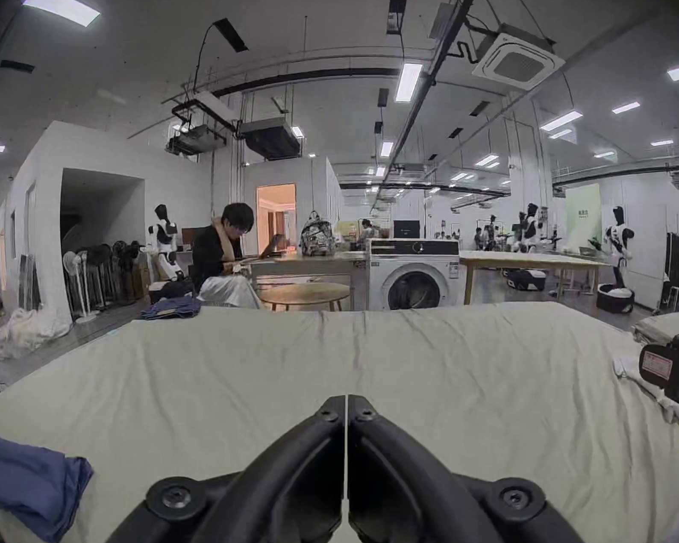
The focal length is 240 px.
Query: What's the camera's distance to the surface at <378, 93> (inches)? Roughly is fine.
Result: 236 in.
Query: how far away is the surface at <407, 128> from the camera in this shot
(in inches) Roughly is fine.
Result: 215 in.
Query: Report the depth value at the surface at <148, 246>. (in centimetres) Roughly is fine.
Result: 295 cm.
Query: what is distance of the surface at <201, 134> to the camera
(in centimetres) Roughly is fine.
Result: 436 cm.
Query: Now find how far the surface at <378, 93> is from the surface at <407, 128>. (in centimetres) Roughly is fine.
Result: 182 cm.
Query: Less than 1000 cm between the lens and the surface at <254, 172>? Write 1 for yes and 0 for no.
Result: 1
